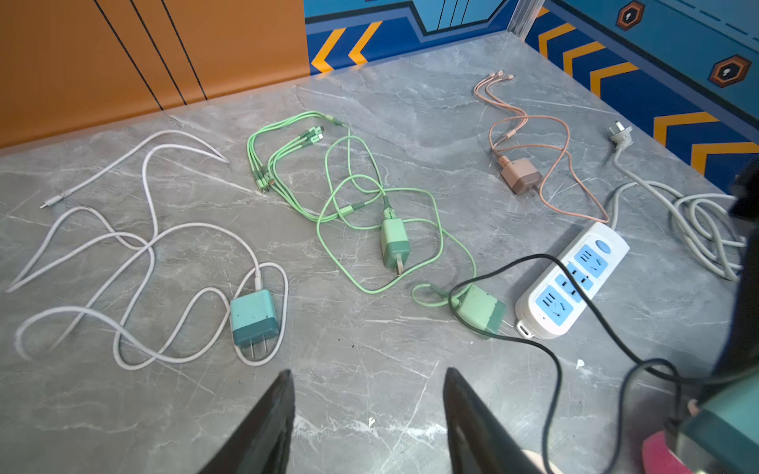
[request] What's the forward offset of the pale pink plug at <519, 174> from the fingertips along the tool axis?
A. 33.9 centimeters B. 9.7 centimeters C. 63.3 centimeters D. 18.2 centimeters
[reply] A.
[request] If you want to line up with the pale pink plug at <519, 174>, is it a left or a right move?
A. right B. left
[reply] A.
